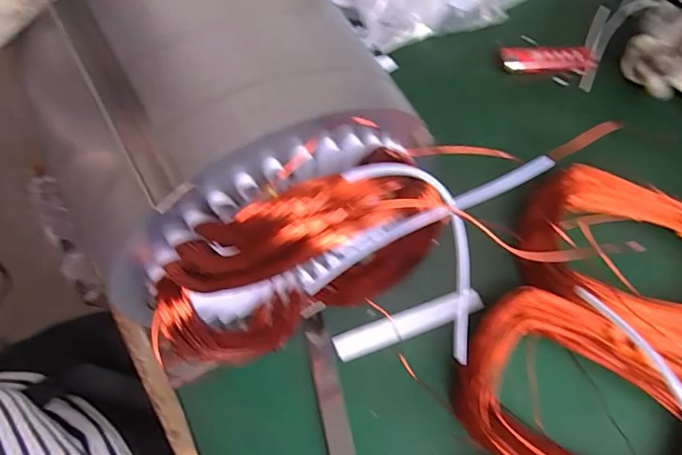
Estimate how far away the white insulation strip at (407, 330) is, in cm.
32.7
